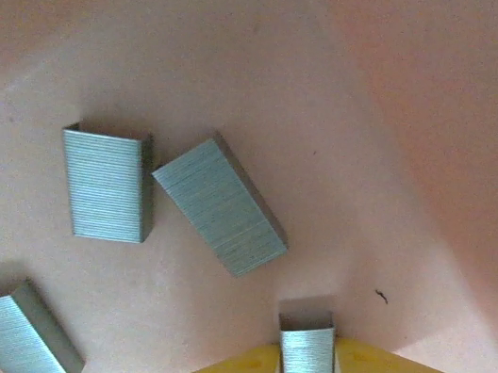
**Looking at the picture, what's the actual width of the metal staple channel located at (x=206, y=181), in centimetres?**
1.3 centimetres

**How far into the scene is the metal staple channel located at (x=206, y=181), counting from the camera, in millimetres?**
63 millimetres

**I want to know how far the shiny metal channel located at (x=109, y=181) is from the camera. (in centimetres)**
6.2 centimetres

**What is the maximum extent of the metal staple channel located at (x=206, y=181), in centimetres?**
2.5 centimetres

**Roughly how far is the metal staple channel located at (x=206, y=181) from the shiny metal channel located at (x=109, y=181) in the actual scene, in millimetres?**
16 millimetres

